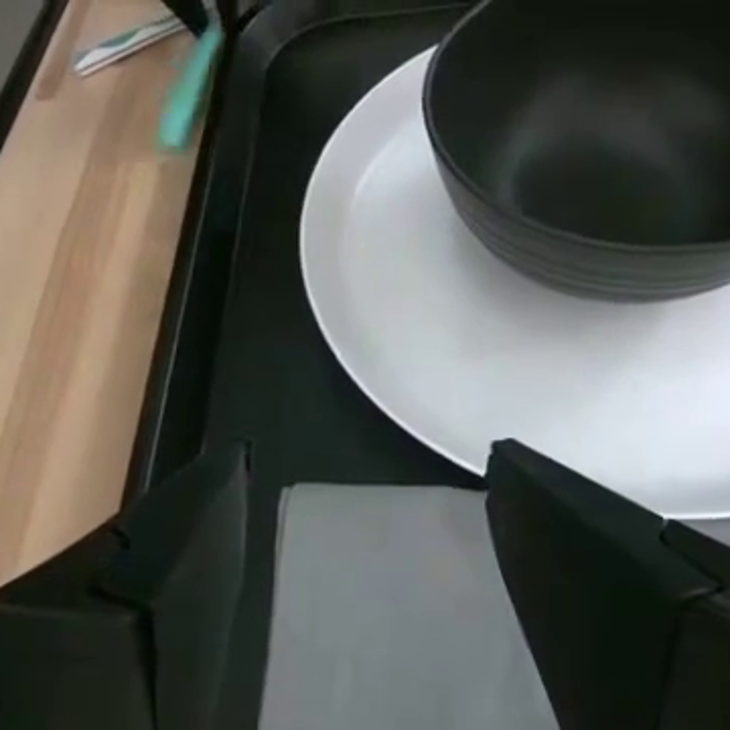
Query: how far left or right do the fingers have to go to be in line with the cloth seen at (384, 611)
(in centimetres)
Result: Right by 1.1 centimetres.
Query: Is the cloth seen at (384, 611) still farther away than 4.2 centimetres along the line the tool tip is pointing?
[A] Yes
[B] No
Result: [A] Yes
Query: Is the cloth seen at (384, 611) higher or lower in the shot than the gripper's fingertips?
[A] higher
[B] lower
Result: [B] lower
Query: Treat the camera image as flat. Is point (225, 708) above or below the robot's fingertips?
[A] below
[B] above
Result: [A] below
